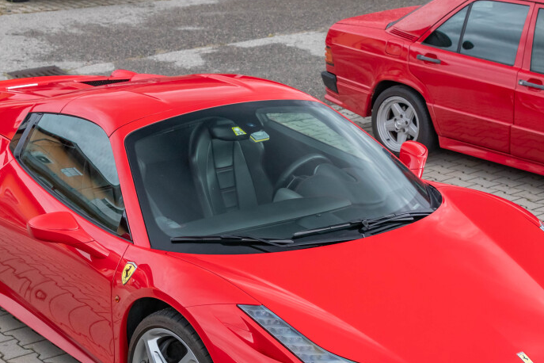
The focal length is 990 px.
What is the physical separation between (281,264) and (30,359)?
1.81 meters

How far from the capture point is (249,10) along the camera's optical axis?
576 inches

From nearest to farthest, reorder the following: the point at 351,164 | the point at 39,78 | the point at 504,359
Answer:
the point at 504,359, the point at 351,164, the point at 39,78

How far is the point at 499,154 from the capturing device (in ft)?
25.6

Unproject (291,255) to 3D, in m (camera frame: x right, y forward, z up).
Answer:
(0.08, 4.26, -0.32)

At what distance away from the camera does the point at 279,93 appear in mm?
5155

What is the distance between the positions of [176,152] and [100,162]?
0.38 meters

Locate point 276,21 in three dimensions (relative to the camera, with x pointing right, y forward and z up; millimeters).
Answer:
(63, 13875, 2205)

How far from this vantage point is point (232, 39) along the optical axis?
12.8 m

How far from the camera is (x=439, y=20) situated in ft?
26.9

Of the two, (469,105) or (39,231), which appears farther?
(469,105)

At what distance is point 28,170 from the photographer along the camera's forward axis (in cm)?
511

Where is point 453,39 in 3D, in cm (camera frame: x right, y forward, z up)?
(145, 807, 114)

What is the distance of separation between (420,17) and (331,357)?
5195mm

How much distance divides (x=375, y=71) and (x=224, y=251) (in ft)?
15.1

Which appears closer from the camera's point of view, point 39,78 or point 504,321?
point 504,321

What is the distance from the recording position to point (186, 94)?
502 centimetres

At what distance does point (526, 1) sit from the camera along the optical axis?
25.0 ft

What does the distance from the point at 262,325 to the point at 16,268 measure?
1827 millimetres

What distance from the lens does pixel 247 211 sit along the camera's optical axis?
4.51 m

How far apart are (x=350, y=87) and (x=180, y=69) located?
2942mm

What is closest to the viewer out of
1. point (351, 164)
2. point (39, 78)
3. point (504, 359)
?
point (504, 359)

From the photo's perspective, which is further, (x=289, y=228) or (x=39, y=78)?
(x=39, y=78)
